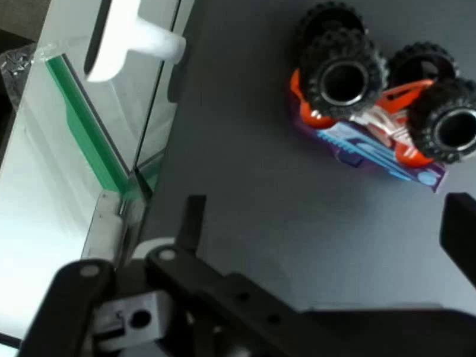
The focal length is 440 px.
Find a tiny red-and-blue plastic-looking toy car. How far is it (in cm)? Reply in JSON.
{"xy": [403, 117], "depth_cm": 14.8}
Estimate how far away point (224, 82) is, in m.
0.174
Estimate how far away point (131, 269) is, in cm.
11.8
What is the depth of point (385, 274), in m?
0.190
